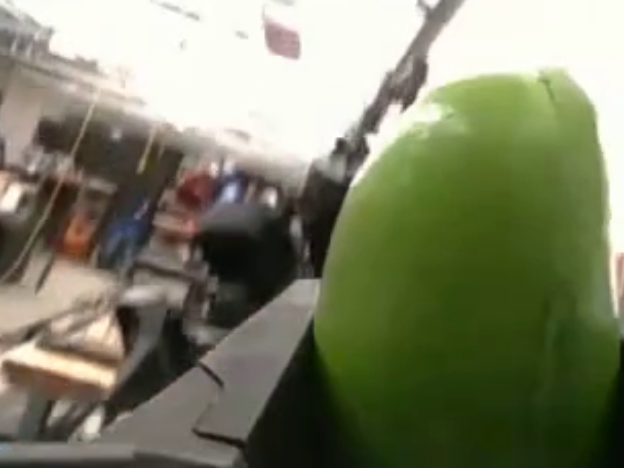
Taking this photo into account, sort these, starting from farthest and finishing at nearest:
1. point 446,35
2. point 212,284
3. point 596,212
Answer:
1. point 446,35
2. point 212,284
3. point 596,212

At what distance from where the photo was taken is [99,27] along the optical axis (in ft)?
15.989

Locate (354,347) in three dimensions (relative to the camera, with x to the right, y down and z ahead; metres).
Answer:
(0.005, 0.014, 0.081)

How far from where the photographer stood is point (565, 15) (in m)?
3.540

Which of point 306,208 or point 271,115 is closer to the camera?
point 306,208

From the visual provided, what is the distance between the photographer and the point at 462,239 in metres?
0.076

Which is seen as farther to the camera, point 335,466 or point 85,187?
point 85,187

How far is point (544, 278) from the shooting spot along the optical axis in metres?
0.074

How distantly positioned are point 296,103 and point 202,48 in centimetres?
77.9

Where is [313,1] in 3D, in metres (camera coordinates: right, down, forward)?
(0.011, -1.538, 4.338)

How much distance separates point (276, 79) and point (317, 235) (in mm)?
4579

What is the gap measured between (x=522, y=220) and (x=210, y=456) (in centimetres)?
4.2

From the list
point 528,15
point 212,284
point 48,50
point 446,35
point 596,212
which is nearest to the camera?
point 596,212

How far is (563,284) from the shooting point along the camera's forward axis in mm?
74

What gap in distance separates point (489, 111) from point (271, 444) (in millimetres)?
46

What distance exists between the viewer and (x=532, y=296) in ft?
0.245

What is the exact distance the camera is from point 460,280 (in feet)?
0.250

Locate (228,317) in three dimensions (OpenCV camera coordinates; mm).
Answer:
(-52, 53, 438)

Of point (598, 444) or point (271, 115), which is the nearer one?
point (598, 444)

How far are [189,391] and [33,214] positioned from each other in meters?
5.357

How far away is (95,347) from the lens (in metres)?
1.866

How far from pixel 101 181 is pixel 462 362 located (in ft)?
17.179

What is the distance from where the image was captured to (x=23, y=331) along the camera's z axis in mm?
4678
